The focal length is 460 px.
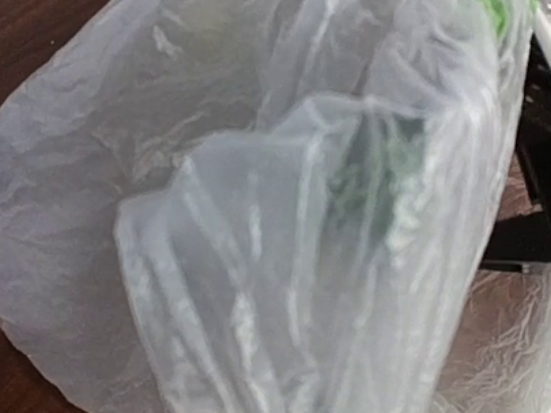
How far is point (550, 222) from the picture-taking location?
15.6 cm

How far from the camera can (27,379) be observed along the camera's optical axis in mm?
222

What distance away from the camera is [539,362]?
0.319m

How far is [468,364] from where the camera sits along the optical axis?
301mm

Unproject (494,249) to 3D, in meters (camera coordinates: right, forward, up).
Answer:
(0.087, 0.169, -0.018)

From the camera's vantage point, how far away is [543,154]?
16.0 centimetres

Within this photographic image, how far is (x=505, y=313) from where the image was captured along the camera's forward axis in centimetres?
32.8

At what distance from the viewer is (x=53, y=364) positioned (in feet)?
0.727

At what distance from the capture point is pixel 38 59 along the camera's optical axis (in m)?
0.302

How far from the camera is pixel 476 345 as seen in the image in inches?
12.20
